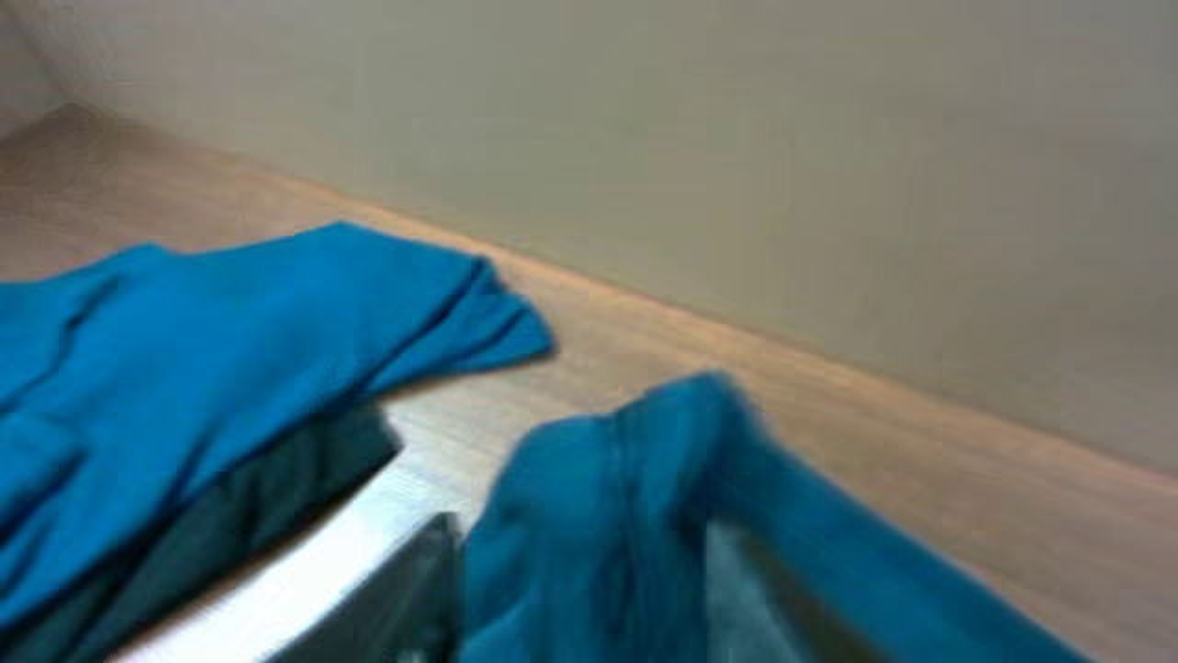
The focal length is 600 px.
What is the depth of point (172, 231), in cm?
46.2
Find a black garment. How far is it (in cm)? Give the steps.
Position in the image: (288, 481)
Opposite edges: (177, 517), (218, 580)
Span in pixels = √((218 - 177)² + (580 - 517)²) = 75 px
Actual span ≈ 3.7 cm
Depth = focal length × actual span / span in pixels = 600 × 3.7 / 75 = 29.6 cm
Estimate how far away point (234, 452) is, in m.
0.301
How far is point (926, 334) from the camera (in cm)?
33.0
